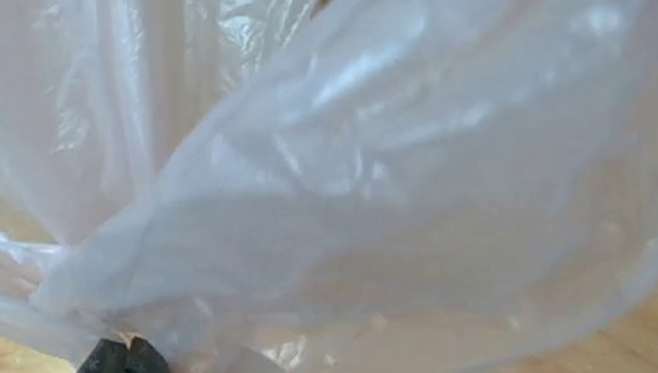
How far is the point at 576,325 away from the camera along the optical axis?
0.32 m

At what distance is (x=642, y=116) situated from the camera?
1.022ft

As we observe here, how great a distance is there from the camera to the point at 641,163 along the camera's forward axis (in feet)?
1.03

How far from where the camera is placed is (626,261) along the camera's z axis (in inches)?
12.51
